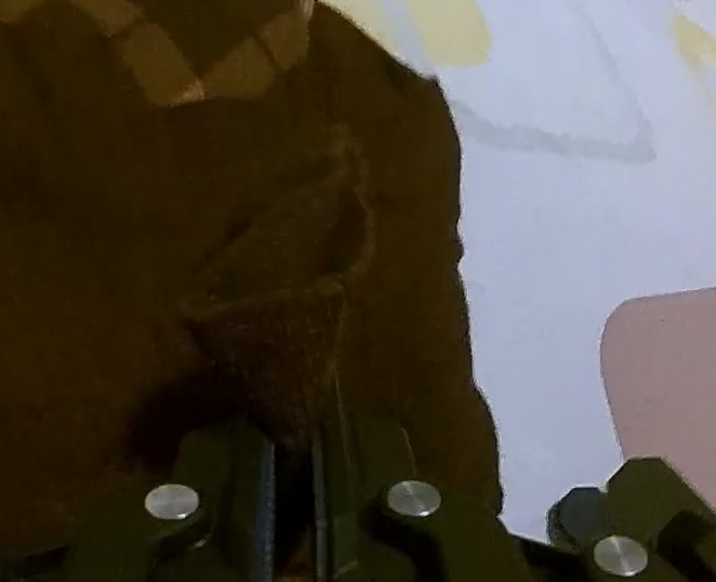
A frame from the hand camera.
[INFO] camera depth of the spot at pixel (x=290, y=14): 213 mm
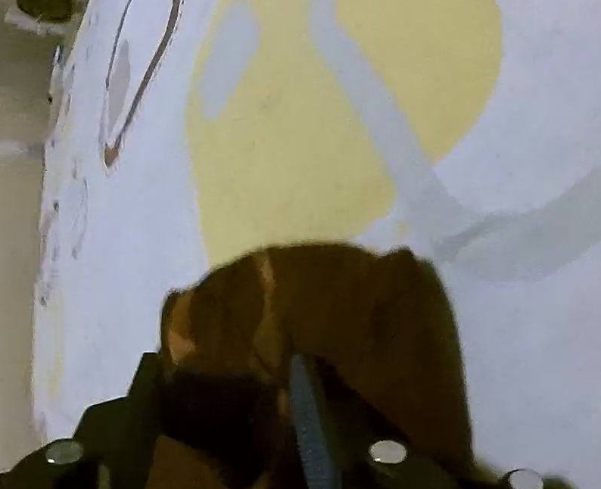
[INFO] camera depth of the spot at pixel (x=98, y=195): 494 mm
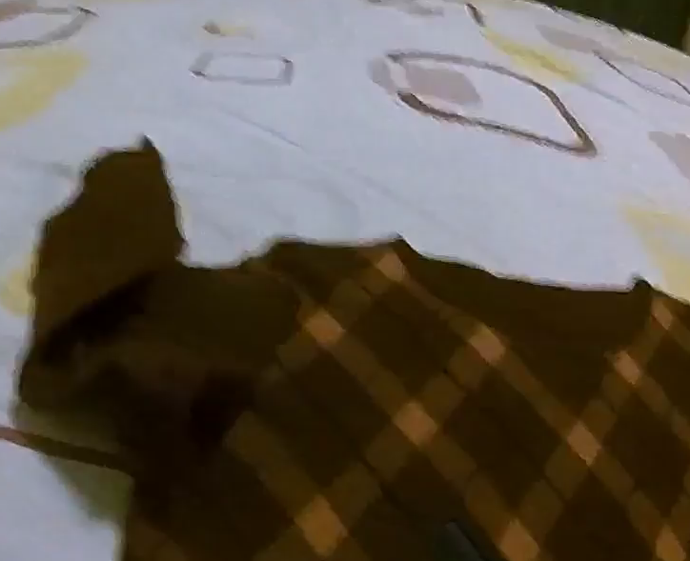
[INFO] camera depth of the spot at pixel (x=103, y=224): 311 mm
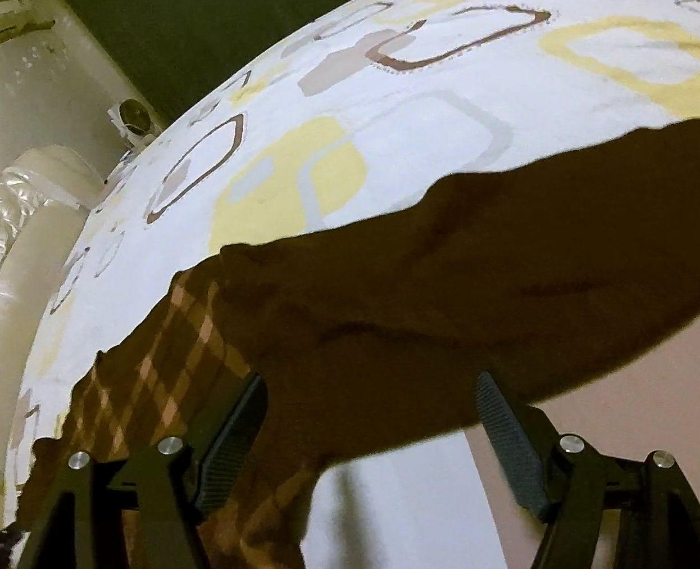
[INFO] camera depth of the spot at pixel (x=551, y=129): 178 mm
